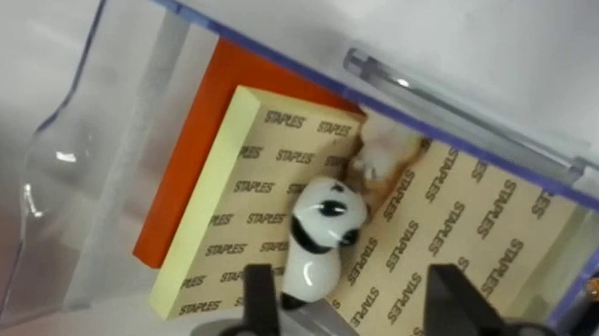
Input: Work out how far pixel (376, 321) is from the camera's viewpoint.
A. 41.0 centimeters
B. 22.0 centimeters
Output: B.
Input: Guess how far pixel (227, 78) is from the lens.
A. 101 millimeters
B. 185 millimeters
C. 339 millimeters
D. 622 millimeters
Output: B.
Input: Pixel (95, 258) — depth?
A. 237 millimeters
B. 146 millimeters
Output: A.
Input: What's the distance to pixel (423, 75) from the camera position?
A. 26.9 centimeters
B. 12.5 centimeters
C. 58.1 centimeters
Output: A.
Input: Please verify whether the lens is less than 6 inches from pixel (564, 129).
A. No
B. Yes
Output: A.
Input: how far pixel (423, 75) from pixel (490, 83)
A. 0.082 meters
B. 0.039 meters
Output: B.
